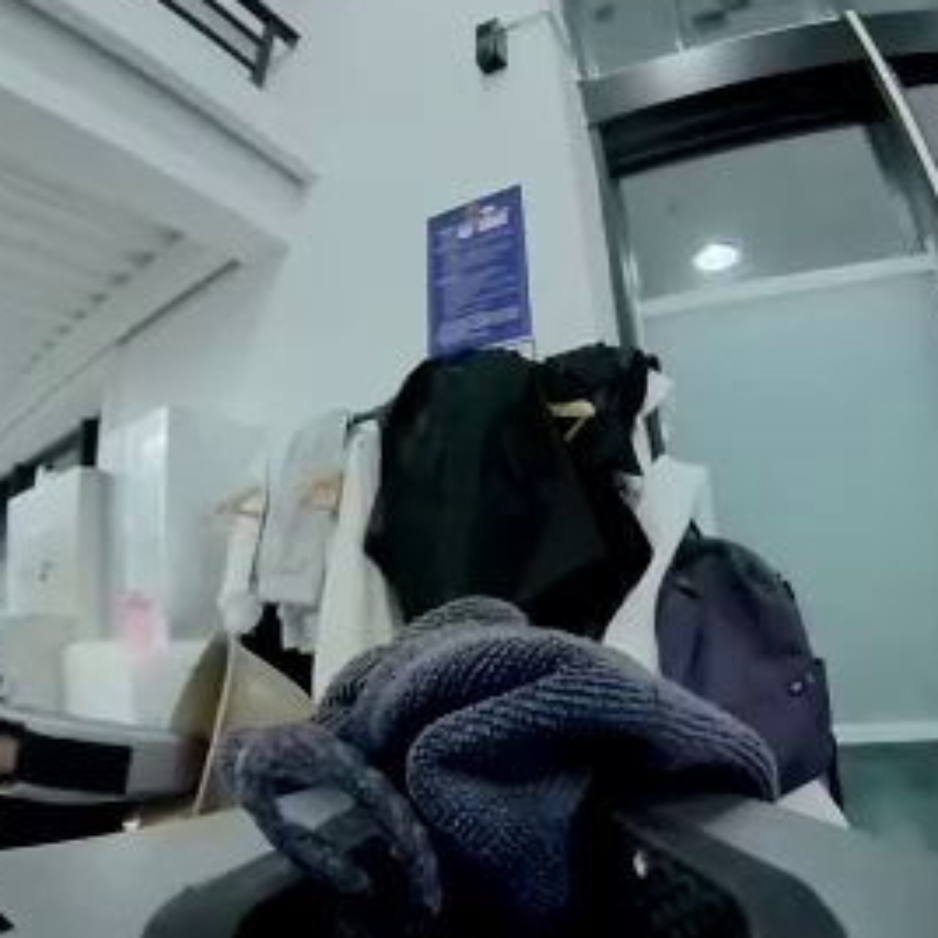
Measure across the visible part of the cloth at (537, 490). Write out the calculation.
Physical size ≈ 41.3 cm
Edge pixels: (382, 475), (625, 500)
Apparent size = √((625 - 382)² + (500 - 475)²) = 244 px
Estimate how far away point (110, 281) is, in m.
2.052
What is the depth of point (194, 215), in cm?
145.4
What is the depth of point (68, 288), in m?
2.007
